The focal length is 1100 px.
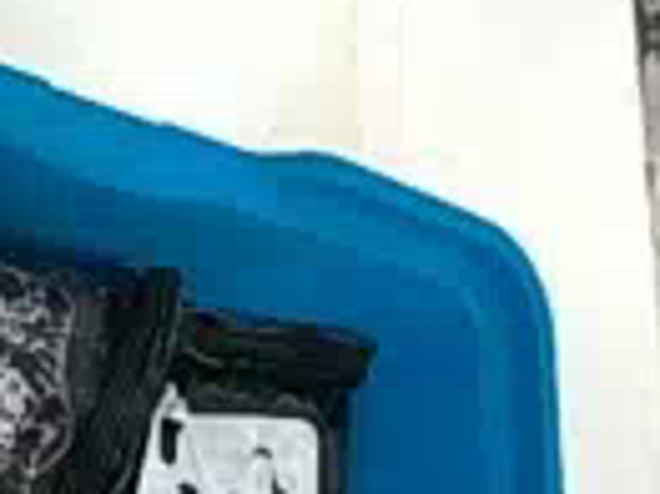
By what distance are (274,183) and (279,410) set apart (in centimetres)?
6.2

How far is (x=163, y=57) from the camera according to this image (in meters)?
0.300

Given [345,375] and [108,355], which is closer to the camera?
[108,355]

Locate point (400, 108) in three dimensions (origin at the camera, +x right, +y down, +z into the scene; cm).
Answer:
(2.0, -4.3, 36.1)

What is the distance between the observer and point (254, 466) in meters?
0.240

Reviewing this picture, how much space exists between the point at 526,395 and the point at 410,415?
27 millimetres

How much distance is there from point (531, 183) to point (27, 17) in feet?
0.634

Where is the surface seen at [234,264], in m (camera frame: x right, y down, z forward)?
(-0.021, 0.004, 0.237)

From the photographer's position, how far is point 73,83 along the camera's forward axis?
27.7 cm

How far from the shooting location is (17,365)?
18.5cm

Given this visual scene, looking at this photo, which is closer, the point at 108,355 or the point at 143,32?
the point at 108,355

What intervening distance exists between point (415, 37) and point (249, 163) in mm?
173

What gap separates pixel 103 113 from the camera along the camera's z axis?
0.195 m

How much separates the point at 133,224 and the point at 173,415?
43mm

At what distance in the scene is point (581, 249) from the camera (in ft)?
1.338

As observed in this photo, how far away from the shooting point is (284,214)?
0.221m

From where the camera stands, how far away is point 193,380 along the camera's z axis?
0.241 metres

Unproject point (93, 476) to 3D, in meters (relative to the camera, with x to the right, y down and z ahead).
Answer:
(-0.042, 0.041, 0.189)

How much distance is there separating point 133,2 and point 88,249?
3.87 inches

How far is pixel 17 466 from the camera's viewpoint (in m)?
0.180
